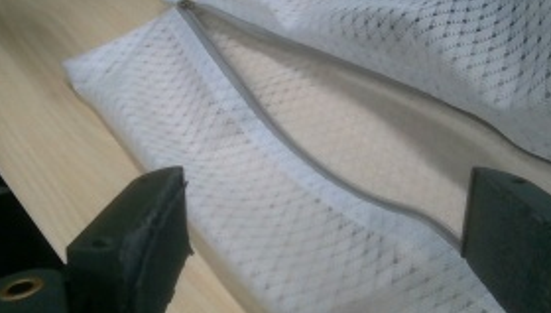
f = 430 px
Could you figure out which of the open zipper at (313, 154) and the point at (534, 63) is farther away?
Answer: open zipper at (313, 154)
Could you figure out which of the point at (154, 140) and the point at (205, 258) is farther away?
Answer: point at (154, 140)
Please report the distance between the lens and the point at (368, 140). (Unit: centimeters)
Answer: 20.0
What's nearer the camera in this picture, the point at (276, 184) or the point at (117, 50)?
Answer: point at (276, 184)
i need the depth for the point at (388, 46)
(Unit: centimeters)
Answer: 19.5
